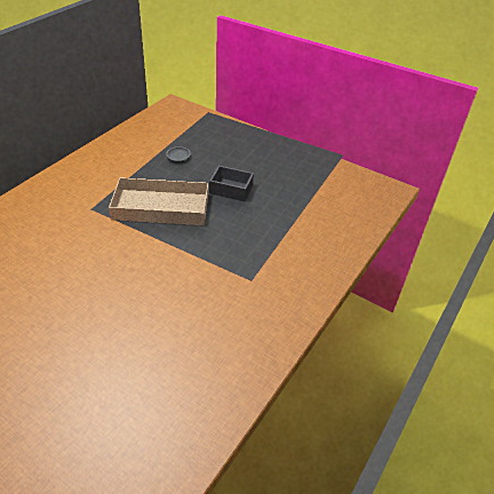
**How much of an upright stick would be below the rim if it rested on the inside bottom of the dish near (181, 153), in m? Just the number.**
0.009

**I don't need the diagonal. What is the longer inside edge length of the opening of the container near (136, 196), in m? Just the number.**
0.197

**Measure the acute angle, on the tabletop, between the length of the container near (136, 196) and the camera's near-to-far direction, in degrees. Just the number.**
89

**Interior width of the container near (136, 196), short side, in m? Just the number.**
0.100

